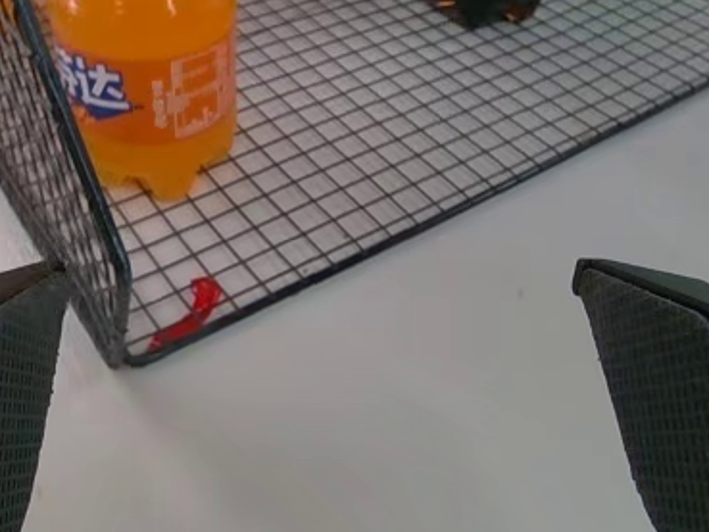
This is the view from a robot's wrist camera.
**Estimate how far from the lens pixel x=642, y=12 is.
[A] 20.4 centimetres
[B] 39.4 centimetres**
[B] 39.4 centimetres

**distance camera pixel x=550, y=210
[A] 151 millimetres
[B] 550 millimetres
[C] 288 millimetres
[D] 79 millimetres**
[C] 288 millimetres

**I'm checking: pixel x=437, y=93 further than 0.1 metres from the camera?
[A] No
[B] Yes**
[B] Yes

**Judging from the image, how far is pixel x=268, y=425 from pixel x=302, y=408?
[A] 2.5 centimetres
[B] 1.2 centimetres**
[B] 1.2 centimetres

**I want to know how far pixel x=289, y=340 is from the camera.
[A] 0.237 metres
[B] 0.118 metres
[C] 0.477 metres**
[A] 0.237 metres

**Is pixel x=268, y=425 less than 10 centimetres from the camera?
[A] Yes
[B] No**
[B] No

